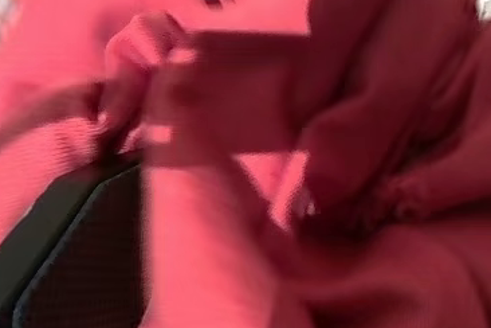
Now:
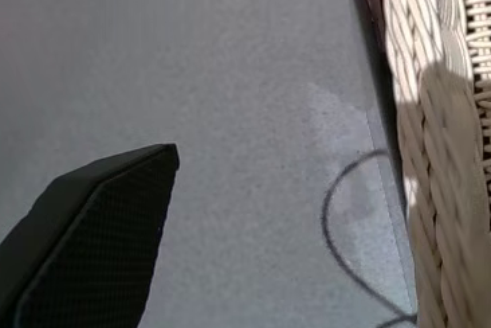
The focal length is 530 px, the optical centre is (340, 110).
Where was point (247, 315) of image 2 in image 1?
out of view
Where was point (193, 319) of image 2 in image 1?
out of view
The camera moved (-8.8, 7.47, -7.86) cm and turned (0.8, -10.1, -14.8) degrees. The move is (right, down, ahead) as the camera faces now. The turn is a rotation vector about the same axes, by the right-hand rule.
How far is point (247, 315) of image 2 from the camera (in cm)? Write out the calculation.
Match in image 1: out of view, so can't triangulate
Estimated depth ≈ 57.2 cm
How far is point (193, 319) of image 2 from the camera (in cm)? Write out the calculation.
Match in image 1: out of view, so can't triangulate
Estimated depth ≈ 58.8 cm
